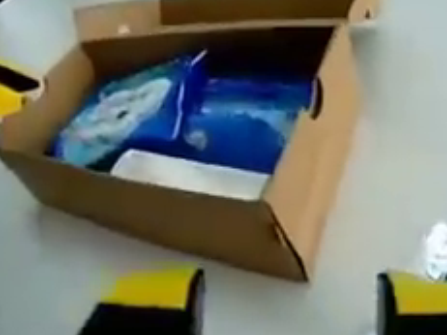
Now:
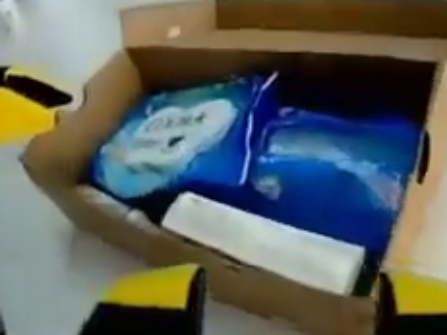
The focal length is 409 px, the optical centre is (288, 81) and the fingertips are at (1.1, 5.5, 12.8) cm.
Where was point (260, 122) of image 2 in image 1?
[191, 90]
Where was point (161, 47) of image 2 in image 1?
[111, 39]
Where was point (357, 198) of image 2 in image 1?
[267, 141]
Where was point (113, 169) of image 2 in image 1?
[70, 147]
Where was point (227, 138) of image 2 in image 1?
[163, 105]
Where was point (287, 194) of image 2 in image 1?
[212, 144]
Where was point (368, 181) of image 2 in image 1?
[277, 126]
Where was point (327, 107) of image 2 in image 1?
[248, 75]
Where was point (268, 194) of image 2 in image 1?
[196, 145]
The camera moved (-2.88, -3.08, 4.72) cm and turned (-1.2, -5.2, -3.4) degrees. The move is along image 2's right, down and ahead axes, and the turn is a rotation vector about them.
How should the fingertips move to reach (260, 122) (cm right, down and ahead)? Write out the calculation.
In image 1: (191, 90)
Lens distortion: small
Corrected for the turn = (191, 90) rotated by (1.2, 5.2, 3.4) degrees = (229, 77)
Parallax in y = 77 − 122 = -45 px
Pixels from centre = 77 − 81 = -4 px
Depth = (focal length × move down − pixels from centre × move ahead) / parallax = (409 × (-3.08) − (-4) × 4.72) / (-45) = (-1259.72 − (-18.88)) / (-45) = -1240.84 / (-45) = 27.6 cm
Right of the camera = (x − centre x) × depth / focal length = (260 − 288) × 27.6 / 409 = -1.9 cm
Down from the camera = (y − centre y) × depth / focal length = (122 − 81) × 27.6 / 409 = 2.8 cm
Offset = (right, down, depth) − fingertips = (-1.9, 2.8, 27.6) − (1.1, 5.5, 12.8) = (-3.0, -2.7, 14.8) cm
Is that point where the fingertips would close? no
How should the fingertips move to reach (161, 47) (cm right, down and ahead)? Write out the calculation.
In image 1: (111, 39)
Lens distortion: too large to triangulate
Depth ≈ 34.8 cm
Right of the camera ≈ -11.2 cm
Down from the camera ≈ -3.1 cm
Offset = (right, down, depth) − fingertips = (-11.2, -3.1, 34.8) − (1.1, 5.5, 12.8) = (-12.3, -8.6, 22.0) cm
Is that point where the fingertips would close? no
